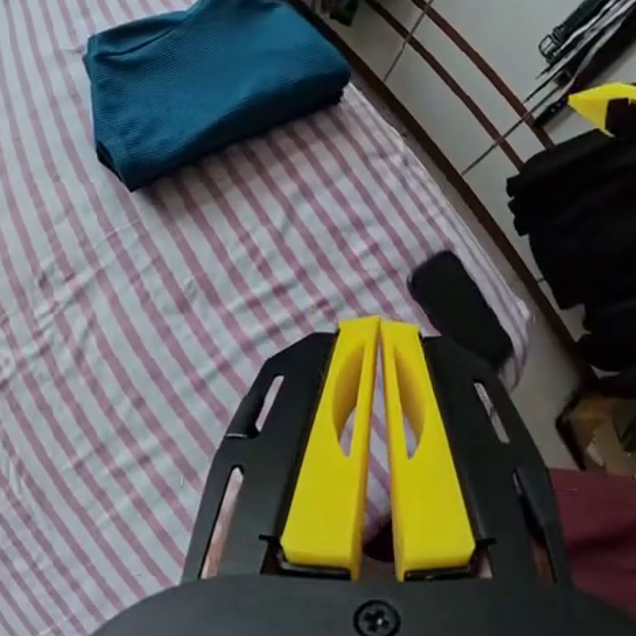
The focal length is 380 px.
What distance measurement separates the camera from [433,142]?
1.099m

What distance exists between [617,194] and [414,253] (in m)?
0.505

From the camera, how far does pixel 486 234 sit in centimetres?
114.3

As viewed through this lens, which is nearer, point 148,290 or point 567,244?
point 148,290

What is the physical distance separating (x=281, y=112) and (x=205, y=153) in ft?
0.346

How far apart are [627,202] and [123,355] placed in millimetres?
867

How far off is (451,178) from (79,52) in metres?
1.051

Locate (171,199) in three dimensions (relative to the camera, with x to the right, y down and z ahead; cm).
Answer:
(-16.8, -13.2, 41.2)

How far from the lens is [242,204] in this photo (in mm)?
426

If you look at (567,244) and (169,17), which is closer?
(169,17)

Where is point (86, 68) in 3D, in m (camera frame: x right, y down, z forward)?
(-0.305, -0.313, 0.385)

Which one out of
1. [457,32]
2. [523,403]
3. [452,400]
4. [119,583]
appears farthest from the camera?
[523,403]

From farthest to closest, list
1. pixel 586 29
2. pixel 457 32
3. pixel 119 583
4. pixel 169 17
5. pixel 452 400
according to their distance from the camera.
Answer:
pixel 457 32
pixel 586 29
pixel 169 17
pixel 119 583
pixel 452 400

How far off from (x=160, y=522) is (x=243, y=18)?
1.971 ft

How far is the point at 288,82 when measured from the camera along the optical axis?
0.407 metres

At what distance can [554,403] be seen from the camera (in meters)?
1.088

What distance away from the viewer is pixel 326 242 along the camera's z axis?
1.435 feet

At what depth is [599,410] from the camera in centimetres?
96.4

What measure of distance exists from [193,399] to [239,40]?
1.414 feet

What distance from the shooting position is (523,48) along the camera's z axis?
683mm

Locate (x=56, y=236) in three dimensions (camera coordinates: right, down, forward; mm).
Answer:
(-296, -90, 376)

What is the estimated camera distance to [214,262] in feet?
1.331

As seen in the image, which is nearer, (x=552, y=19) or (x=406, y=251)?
(x=406, y=251)
